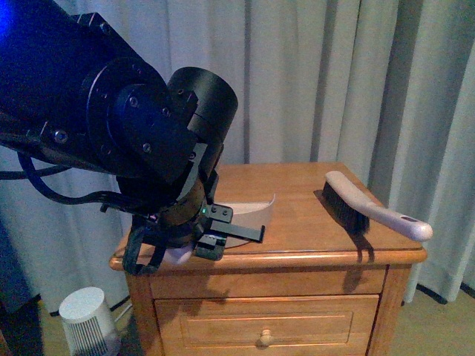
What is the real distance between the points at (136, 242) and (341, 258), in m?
0.36
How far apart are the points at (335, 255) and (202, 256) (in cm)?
24.3
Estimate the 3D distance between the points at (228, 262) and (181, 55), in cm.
48.6
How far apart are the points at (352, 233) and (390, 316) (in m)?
0.18
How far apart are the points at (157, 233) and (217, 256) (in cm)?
8.1
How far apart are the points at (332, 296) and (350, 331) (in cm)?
11.4
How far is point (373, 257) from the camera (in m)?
0.45
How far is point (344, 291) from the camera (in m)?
0.49
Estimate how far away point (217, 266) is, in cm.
45.0
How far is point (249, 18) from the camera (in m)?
0.67
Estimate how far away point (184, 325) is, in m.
0.52
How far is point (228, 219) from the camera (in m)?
0.32
